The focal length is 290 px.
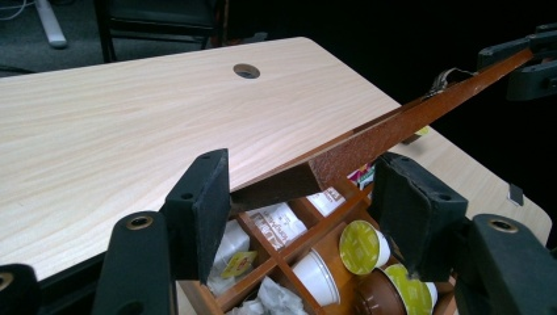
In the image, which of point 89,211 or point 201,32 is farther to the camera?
point 201,32

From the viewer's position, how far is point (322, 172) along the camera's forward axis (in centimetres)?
7.6

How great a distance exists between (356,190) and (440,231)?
0.26 metres

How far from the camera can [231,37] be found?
1.81 m

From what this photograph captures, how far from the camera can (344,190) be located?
1.055ft

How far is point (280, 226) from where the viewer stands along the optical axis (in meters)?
0.28

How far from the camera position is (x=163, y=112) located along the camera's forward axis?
1.279ft

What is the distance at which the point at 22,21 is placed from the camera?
1.45 m

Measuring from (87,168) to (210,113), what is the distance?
17.2 cm

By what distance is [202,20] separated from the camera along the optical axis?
1.08 m

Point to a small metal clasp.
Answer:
(448, 76)

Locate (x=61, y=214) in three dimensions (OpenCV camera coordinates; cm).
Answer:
(-20.3, 5.3, 26.3)

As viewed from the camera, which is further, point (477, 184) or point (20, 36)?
point (20, 36)

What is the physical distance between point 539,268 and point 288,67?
0.56 meters

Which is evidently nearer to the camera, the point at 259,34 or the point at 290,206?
the point at 290,206

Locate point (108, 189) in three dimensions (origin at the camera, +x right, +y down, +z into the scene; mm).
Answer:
(-176, 33, 293)

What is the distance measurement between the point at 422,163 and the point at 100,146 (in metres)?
0.47

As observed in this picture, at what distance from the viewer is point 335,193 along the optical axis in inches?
12.57
